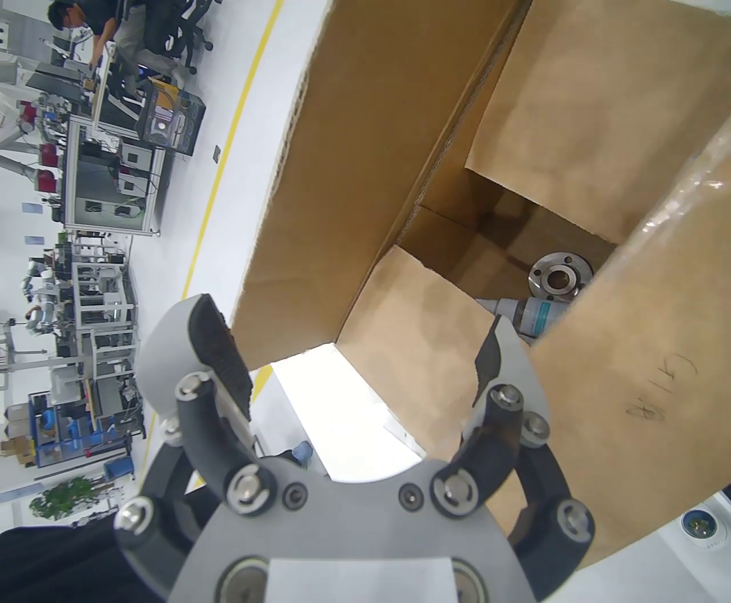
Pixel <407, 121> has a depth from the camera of 15 centimetres.
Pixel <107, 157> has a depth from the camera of 270 centimetres.
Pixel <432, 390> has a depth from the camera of 21 centimetres.
